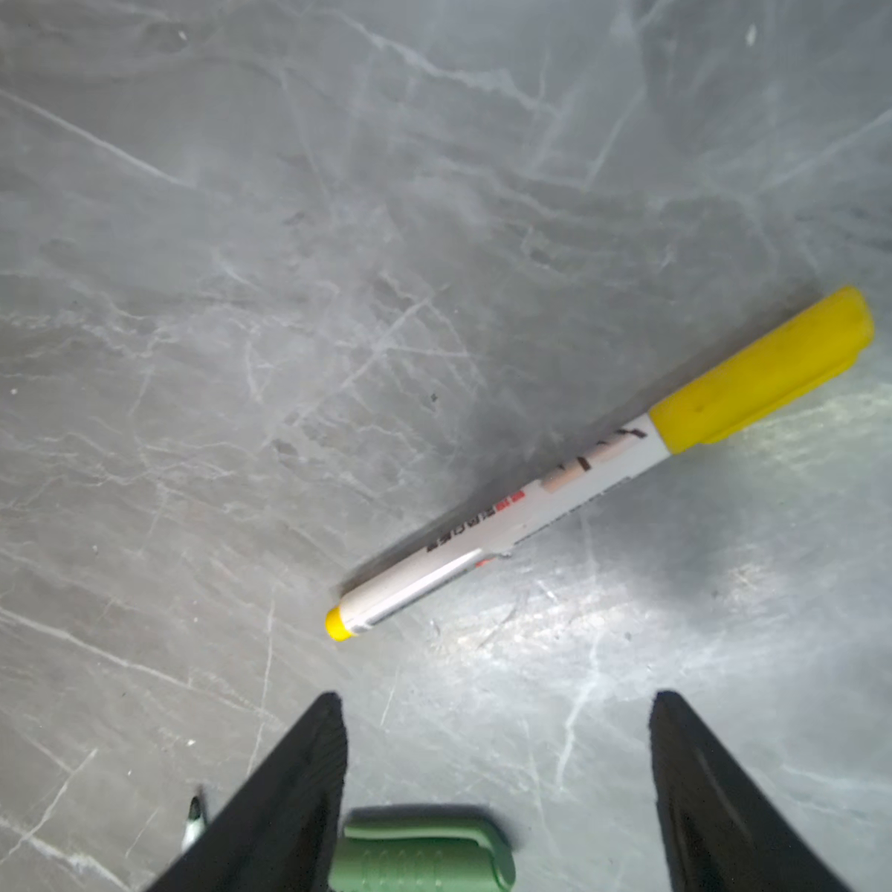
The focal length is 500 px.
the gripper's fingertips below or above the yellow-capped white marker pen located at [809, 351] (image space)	below
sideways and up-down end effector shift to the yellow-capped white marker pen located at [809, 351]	6 cm to the right / 6 cm up
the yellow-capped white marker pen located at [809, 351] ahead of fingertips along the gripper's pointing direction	3 cm
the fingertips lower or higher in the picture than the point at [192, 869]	higher
